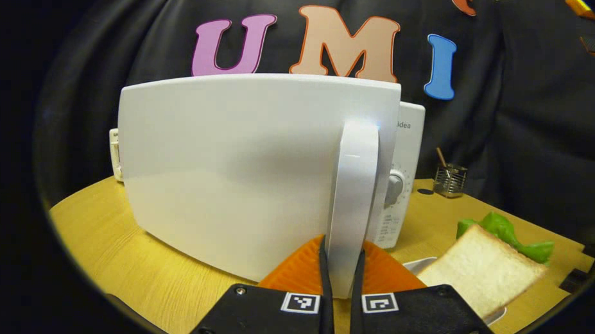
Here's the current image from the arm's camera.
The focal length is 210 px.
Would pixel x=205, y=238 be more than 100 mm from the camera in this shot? yes
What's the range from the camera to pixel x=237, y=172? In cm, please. I'd say 13.4 cm.
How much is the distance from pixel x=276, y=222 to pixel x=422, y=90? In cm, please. That's roughly 66.4 cm.
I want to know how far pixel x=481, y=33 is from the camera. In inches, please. It's roughly 16.6 in from the lens.
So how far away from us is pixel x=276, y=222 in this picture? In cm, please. Pixel x=276, y=222 sits about 14.1 cm away.
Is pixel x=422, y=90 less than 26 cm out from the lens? no
